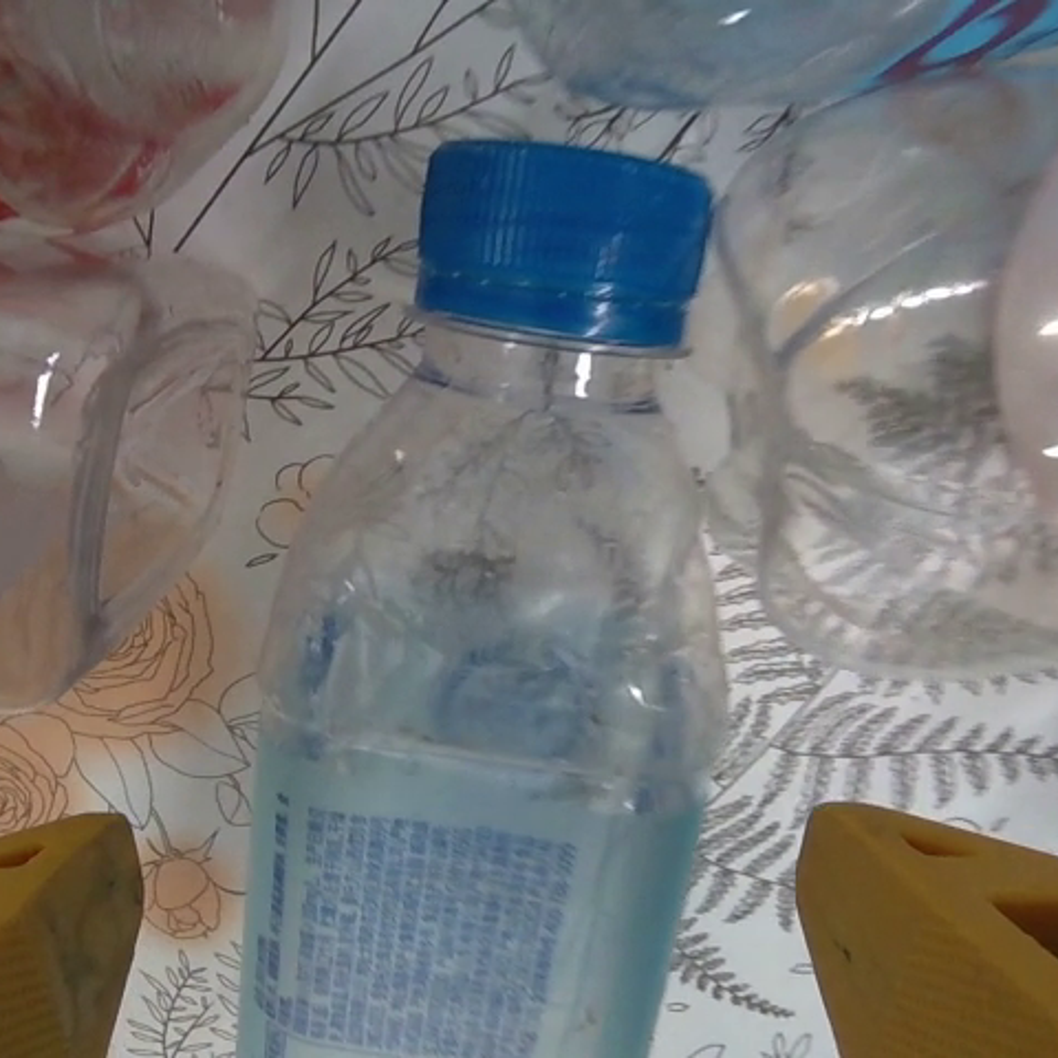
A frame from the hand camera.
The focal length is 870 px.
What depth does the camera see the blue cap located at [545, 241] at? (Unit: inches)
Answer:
3.4 inches
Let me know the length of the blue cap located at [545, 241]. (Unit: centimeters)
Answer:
3.0 centimeters
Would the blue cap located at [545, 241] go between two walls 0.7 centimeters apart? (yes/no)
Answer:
no
